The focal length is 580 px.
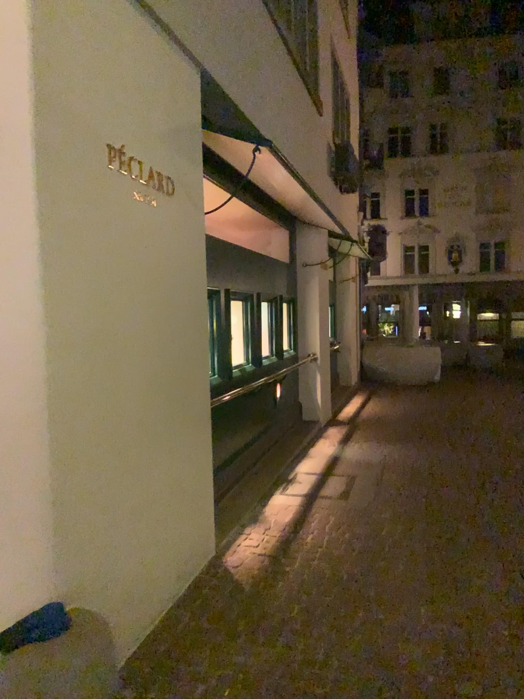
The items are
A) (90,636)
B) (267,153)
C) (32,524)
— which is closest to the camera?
(90,636)

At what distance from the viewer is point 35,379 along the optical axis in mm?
2119

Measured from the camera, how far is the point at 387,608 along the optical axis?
3.11 metres

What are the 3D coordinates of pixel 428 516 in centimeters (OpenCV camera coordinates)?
(126, 131, 440)

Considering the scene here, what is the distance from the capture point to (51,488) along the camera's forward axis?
2090 mm

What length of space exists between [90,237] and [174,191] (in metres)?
0.99

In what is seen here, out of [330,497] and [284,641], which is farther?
[330,497]

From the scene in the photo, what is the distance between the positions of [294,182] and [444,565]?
118 inches

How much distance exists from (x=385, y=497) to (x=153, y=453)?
8.24 feet

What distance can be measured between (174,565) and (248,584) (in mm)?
467

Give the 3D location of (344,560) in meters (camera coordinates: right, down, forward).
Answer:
(0.52, 1.37, 3.68)

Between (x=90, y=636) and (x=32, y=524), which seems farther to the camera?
(x=32, y=524)

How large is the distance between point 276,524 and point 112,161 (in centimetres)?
278

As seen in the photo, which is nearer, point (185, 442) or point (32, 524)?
point (32, 524)

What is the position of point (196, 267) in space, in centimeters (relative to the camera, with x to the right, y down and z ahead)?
(-39, -45, 353)

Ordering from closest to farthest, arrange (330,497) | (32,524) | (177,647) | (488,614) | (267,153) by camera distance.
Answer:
(32,524)
(177,647)
(488,614)
(267,153)
(330,497)

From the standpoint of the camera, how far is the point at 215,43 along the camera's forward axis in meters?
3.82

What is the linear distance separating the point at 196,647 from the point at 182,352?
4.94 feet

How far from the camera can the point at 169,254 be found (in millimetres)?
3156

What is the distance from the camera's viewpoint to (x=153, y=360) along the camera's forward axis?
2.92 m

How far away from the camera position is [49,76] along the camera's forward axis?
208 cm

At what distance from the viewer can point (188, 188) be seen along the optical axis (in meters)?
3.44

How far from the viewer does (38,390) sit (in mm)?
2119
